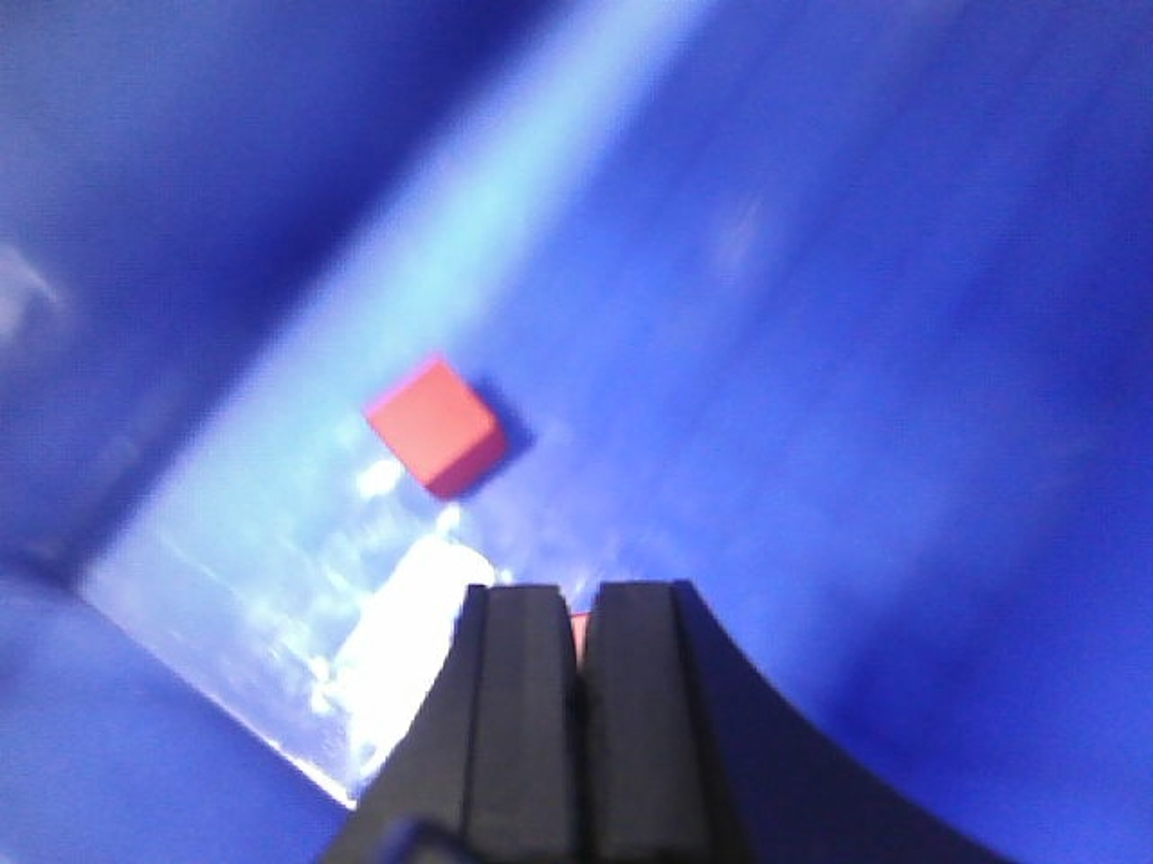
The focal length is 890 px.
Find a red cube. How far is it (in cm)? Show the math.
Pixel: (438, 427)
Endpoints: (403, 384), (479, 475)
Apparent size = sqrt((479 - 403)**2 + (475 - 384)**2) = 119 px
Actual size ~ 4.7 cm
Depth = focal length * actual size / apparent size = 890 * 4.7 / 119 = 35.2 cm
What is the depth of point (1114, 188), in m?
0.39
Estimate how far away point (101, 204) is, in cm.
29.0
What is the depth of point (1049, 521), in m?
0.34
